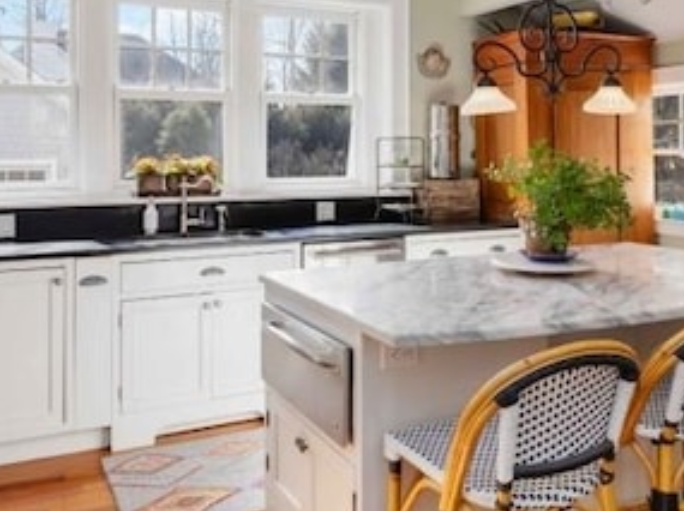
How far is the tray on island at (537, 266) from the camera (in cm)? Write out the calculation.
Edges: (491, 260), (595, 269)
Physical span ≈ 37.0 cm
Apparent span = √((595 − 491)² + (269 − 260)²) = 104 px
Focal length ≈ 750 px
Depth = focal length × physical span / apparent span = 750 × 37.0 / 104 = 266.8 cm
